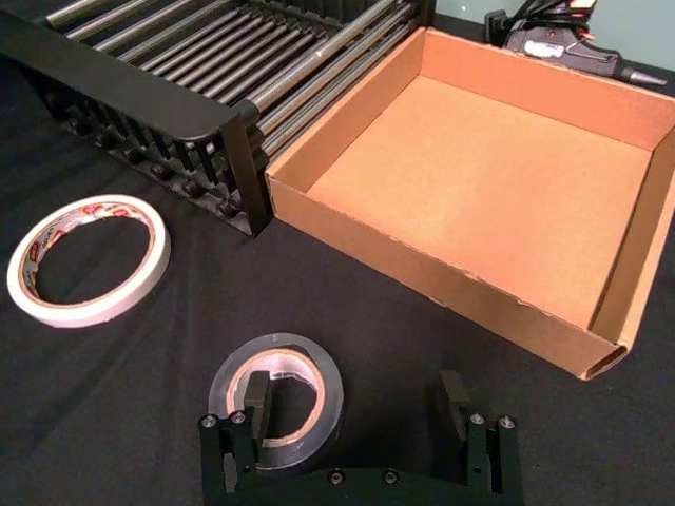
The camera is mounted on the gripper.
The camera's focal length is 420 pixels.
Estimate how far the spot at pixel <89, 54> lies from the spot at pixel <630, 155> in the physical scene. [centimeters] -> 36
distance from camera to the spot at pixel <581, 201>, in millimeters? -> 272
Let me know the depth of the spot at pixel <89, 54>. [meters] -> 0.24
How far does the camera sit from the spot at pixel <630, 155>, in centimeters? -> 30
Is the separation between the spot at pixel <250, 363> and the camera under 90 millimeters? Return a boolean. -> false
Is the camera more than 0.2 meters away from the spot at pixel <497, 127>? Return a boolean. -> true
